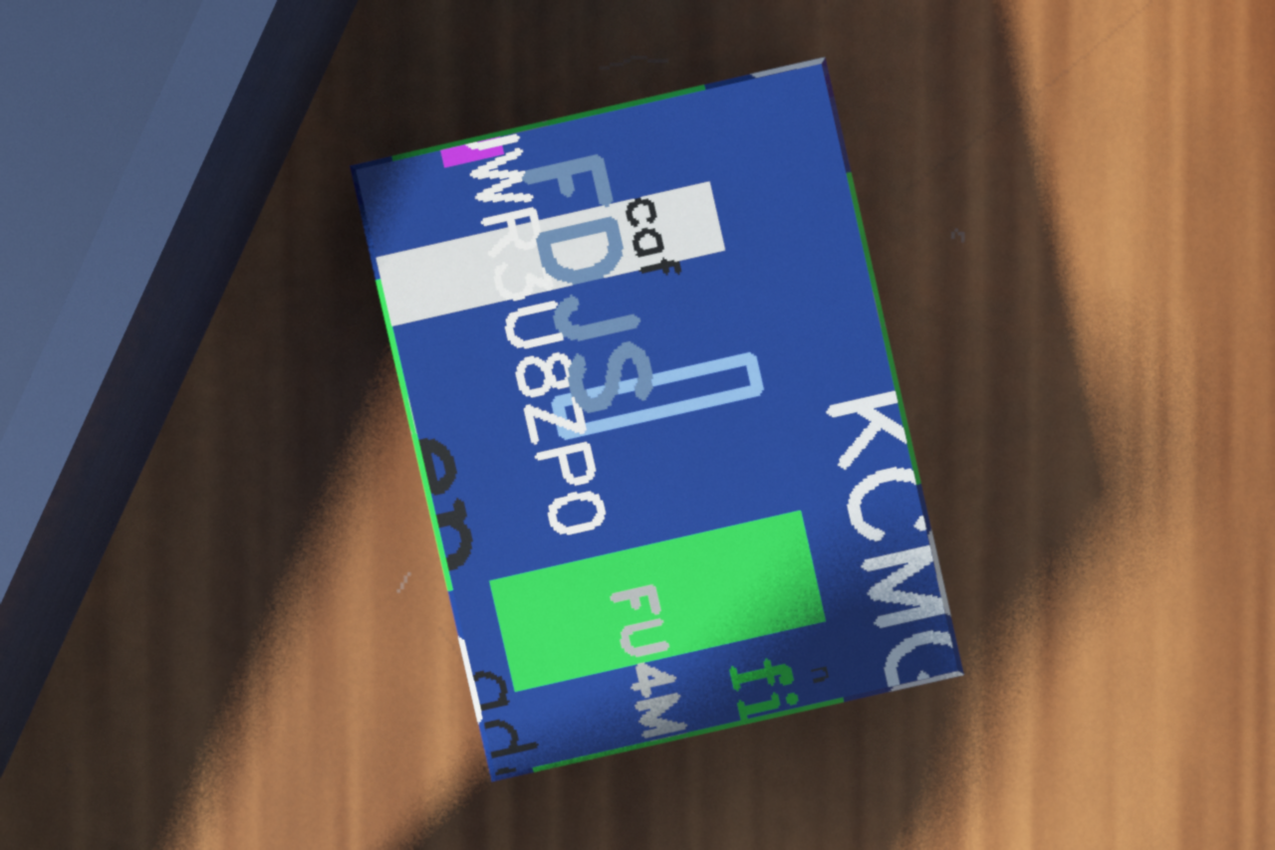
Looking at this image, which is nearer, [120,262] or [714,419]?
[120,262]

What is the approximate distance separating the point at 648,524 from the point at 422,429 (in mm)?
34

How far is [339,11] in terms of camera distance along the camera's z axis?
44.9 centimetres

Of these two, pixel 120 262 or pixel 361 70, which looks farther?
pixel 361 70

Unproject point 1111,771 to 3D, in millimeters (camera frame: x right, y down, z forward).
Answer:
(71, 52, 468)

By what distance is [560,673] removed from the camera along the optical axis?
44.0cm

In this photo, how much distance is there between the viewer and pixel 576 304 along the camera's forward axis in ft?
1.44

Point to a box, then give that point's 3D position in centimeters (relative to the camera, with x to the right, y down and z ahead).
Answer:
[657, 419], at (0.3, -0.1, 43.9)

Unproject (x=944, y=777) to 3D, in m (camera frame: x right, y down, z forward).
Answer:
(0.046, 0.053, 0.468)

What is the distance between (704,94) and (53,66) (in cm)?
9.8

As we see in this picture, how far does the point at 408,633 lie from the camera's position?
46.8cm

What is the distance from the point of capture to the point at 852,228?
0.44 m

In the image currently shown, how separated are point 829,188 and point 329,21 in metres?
0.07

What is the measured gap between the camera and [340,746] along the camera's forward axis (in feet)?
1.54

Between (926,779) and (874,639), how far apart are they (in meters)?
0.04

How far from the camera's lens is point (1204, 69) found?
46.4 cm

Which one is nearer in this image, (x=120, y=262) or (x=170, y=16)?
(x=120, y=262)

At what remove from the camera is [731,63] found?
464 millimetres
